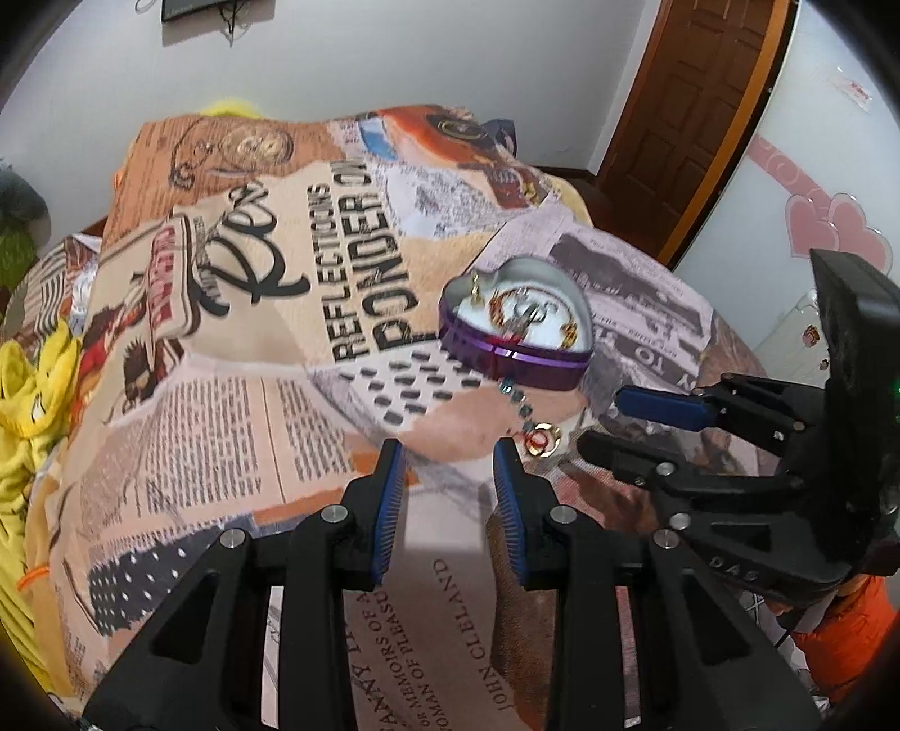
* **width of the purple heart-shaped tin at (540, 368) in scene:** 9.7 cm
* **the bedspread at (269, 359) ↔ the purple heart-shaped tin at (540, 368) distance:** 16.2 cm
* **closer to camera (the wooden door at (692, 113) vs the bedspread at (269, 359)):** the bedspread
